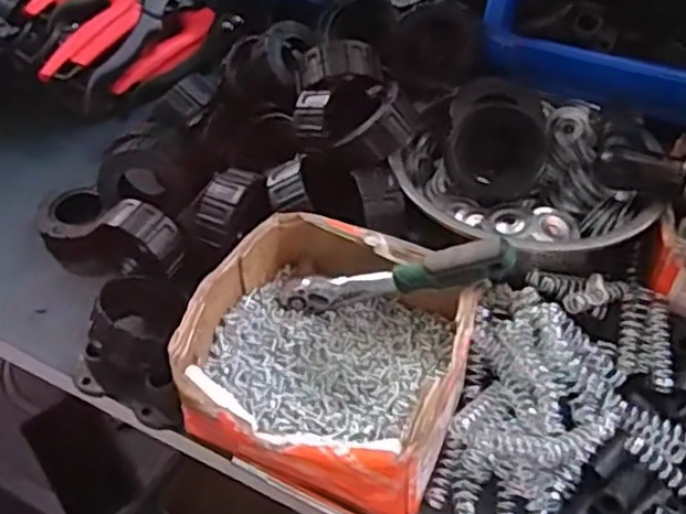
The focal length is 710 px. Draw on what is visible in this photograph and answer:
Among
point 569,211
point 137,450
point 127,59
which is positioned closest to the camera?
point 569,211

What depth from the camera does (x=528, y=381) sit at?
1.373 feet

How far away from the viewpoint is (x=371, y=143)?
493 millimetres

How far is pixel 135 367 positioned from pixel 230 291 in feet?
0.251

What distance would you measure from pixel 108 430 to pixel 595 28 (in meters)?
0.672

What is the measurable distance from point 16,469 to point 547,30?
734 millimetres

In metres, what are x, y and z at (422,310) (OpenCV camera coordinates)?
(0.051, 0.034, 0.477)

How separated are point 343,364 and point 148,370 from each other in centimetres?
12.2

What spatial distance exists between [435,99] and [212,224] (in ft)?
0.653

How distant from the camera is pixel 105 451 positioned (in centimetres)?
82.2

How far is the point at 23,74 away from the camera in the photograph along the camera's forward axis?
642mm

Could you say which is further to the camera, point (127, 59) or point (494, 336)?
point (127, 59)

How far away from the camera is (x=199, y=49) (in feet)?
2.278

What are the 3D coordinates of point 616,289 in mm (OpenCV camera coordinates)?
(175, 19, 476)

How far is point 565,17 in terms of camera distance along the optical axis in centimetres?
51.1

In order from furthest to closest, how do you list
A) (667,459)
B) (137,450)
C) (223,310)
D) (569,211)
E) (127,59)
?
(137,450), (127,59), (569,211), (223,310), (667,459)

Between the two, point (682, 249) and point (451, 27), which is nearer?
point (682, 249)

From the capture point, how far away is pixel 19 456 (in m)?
0.830

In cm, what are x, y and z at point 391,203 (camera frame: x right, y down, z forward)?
(3.1, -3.6, 47.2)

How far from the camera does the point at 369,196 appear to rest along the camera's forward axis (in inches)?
18.56

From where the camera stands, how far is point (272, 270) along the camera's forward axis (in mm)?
481

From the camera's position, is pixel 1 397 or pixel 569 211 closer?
pixel 569 211

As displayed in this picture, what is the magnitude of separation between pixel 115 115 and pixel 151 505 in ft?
1.461
